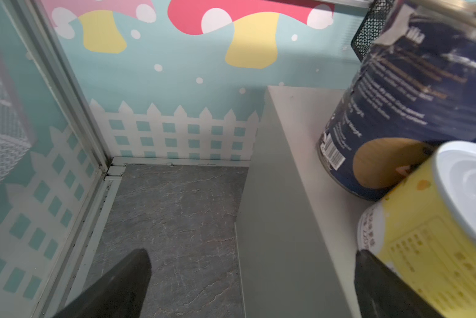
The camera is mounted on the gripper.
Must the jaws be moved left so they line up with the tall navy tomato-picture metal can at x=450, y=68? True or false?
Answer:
false
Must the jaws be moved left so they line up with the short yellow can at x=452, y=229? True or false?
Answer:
false
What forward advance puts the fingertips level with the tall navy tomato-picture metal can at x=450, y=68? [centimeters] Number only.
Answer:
3.0
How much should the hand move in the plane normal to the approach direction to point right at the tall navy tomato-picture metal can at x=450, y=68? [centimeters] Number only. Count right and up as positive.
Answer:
8.7, 7.5
